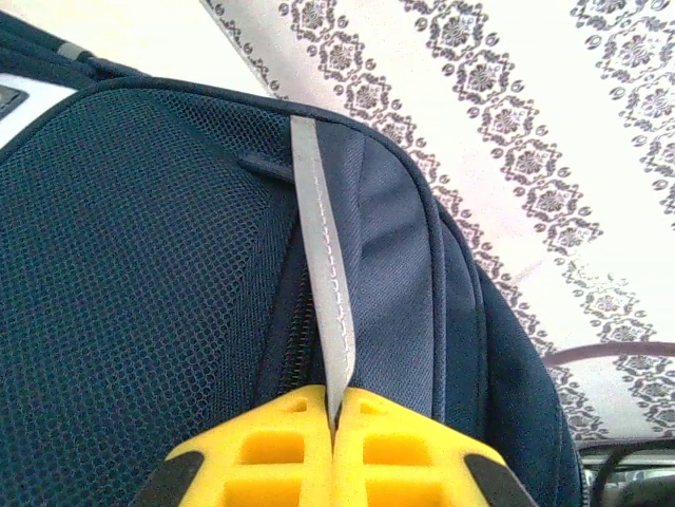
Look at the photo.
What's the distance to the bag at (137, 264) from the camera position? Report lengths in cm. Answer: 12.4 centimeters.
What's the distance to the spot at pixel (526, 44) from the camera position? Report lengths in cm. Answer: 44.1 centimeters.
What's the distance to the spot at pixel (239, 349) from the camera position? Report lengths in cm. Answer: 11.3 centimeters.
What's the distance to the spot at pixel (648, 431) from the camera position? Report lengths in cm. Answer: 66.8 centimeters.
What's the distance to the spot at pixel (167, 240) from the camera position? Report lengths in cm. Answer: 12.7 centimeters.
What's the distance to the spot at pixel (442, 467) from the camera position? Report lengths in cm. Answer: 6.0 centimeters.
